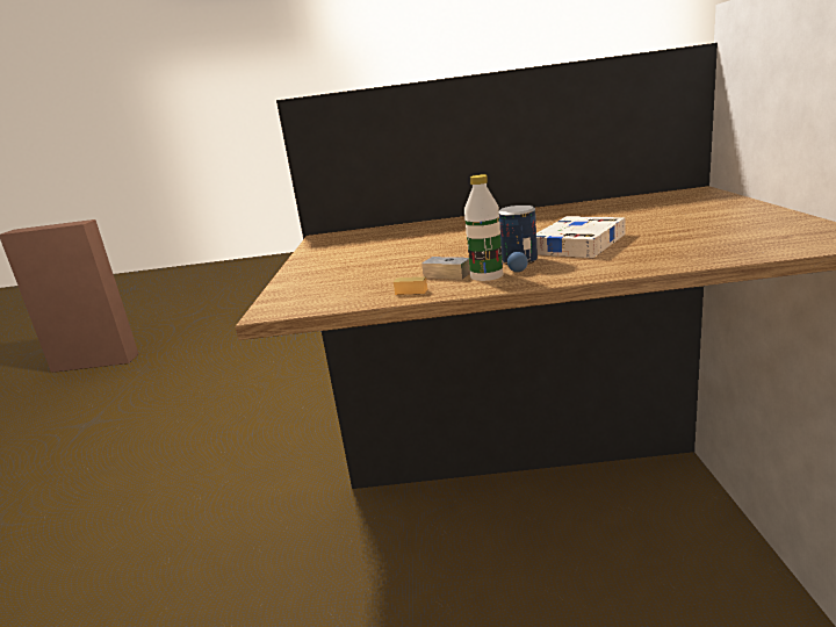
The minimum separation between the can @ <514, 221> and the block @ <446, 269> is 3.0 inches.
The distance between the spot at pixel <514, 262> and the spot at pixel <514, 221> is 3.5 inches.
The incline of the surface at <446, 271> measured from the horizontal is 90 degrees.
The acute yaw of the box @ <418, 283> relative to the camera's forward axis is 74 degrees.
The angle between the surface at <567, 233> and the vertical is 88 degrees.
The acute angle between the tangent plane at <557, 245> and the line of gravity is 0 degrees.
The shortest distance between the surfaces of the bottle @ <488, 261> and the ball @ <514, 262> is 0.4 inches.
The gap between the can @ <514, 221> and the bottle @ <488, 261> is 1.5 inches.
